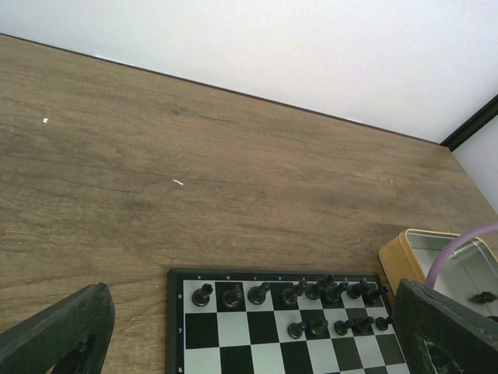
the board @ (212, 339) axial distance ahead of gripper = 12.6 centimeters
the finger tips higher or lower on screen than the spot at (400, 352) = Higher
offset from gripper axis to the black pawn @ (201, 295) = Left: 5.1 centimeters and down: 14.7 centimeters
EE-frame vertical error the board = Down: 17.4 centimeters
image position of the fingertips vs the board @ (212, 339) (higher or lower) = Higher
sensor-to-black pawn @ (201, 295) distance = 29.7 centimeters
